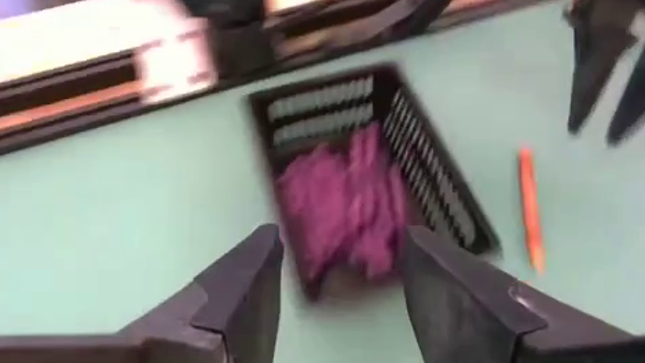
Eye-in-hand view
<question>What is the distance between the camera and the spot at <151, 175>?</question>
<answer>12.7 inches.</answer>
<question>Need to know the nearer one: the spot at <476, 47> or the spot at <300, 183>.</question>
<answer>The spot at <300, 183>.</answer>
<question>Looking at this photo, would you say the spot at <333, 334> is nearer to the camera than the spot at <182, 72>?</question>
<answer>Yes.</answer>
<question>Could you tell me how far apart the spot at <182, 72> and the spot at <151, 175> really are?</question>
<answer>3.4 inches.</answer>
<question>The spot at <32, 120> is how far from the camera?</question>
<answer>13.0 inches.</answer>
